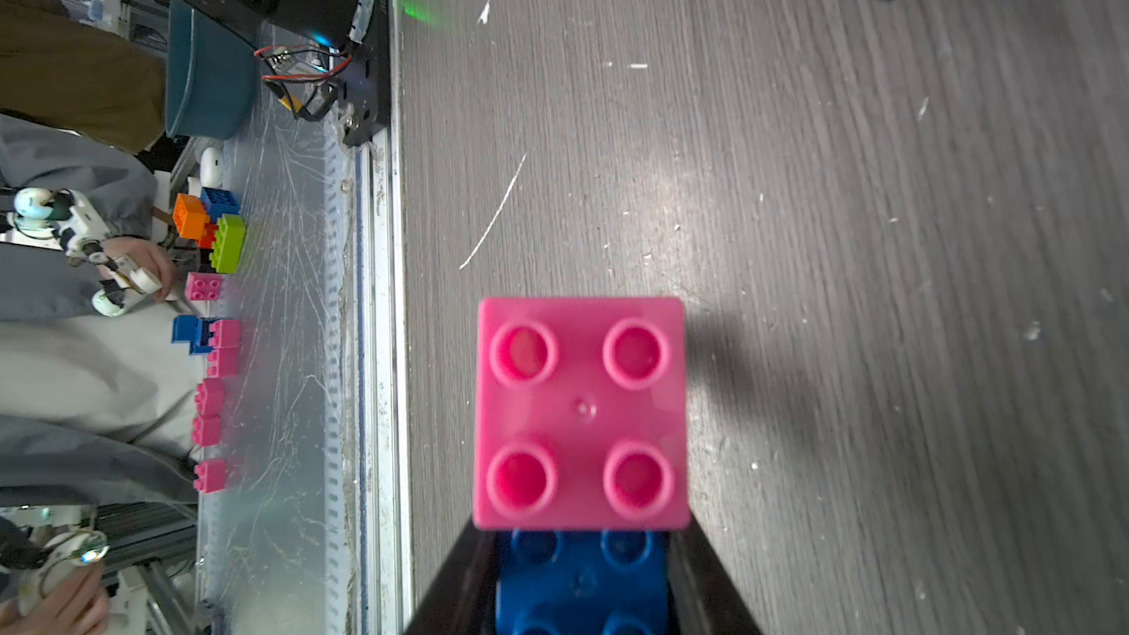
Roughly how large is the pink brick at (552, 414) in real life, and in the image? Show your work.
Actual size ≈ 3.3 cm
Edges: (476, 414), (685, 414)
Apparent size = 685 − 476 = 209 px
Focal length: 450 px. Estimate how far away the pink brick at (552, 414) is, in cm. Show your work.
Depth = focal length × actual size / apparent size = 450 × 3.3 / 209 = 7.1 cm
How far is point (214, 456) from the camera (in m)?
0.589
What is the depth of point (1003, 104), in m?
0.117
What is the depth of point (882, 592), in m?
0.129
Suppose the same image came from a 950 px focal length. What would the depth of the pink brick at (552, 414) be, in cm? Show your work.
Depth = focal length × actual size / apparent size = 950 × 3.3 / 209 = 15.0 cm
